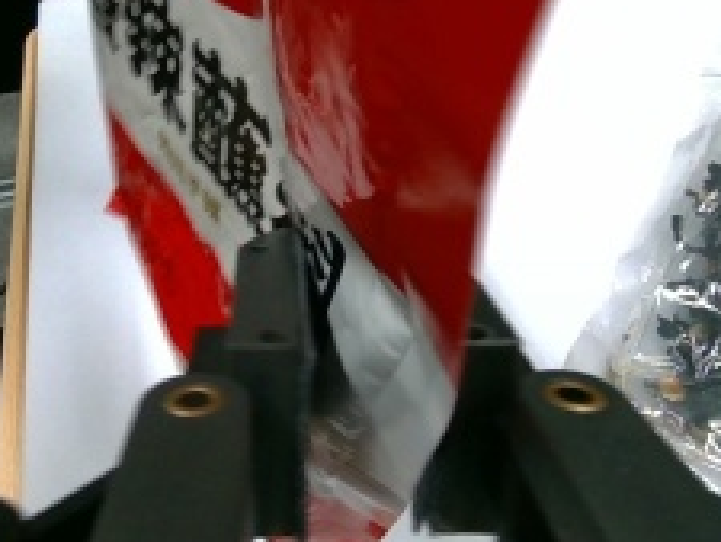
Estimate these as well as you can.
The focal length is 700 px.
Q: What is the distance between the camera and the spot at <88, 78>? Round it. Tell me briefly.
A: It's about 38 centimeters away.
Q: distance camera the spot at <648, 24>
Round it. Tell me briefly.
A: Somewhere near 40 centimeters.
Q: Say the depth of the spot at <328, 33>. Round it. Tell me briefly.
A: Around 7 centimeters.
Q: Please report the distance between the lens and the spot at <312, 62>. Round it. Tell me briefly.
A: The camera is 7 centimeters from the spot at <312, 62>.
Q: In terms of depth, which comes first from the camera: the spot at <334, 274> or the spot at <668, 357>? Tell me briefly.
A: The spot at <334, 274> is in front.
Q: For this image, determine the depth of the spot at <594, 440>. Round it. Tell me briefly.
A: Looks like 7 centimeters.
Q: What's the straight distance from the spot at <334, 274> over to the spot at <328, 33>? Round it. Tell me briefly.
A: Roughly 3 centimeters in a straight line.
